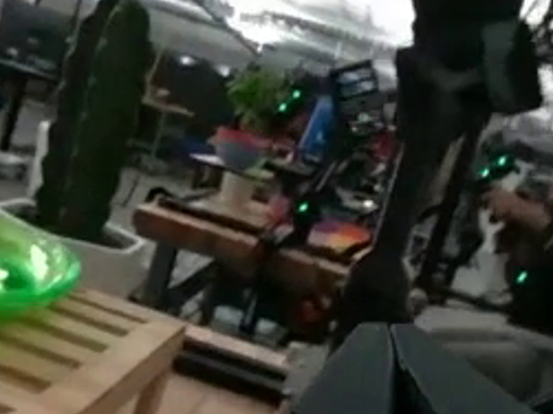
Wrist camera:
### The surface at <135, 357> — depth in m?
0.31 m

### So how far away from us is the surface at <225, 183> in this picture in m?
2.35 m

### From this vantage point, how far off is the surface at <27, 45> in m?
5.54 m

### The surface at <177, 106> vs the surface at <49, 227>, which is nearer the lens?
the surface at <49, 227>

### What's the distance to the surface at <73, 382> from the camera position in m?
0.27 m

